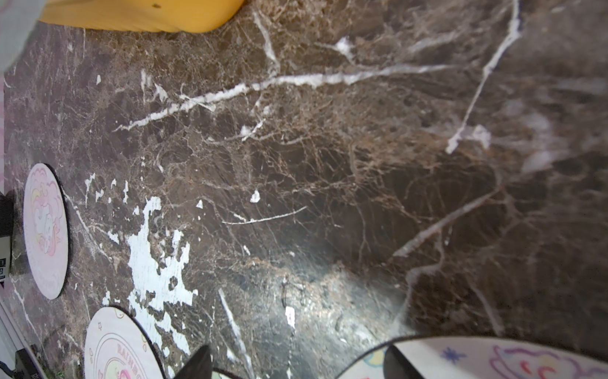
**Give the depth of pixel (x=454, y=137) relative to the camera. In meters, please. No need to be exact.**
0.10 meters

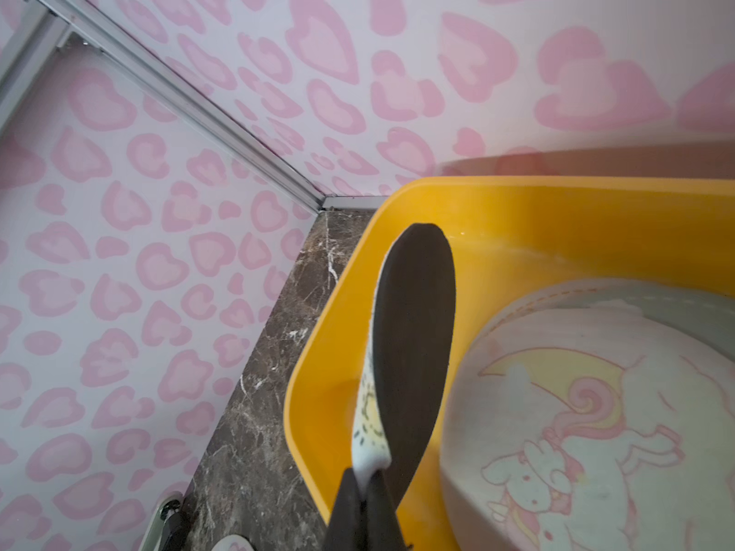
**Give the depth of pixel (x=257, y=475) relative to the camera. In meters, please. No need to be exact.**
0.38 meters

